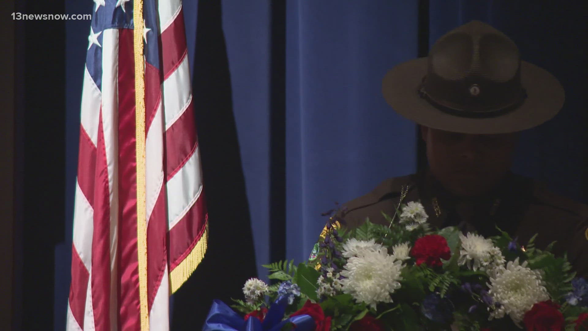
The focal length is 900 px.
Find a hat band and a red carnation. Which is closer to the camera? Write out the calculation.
Hat band: pixel (471, 113), depth ≈ 180.7 cm
Red carnation: pixel (315, 315), depth ≈ 142.4 cm
Depths: 142.4 < 180.7
Answer: red carnation
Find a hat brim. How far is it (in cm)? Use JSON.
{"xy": [437, 119], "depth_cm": 180.7}
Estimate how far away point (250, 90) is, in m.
2.439
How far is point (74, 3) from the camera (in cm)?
251.5
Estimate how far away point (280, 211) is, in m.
2.469
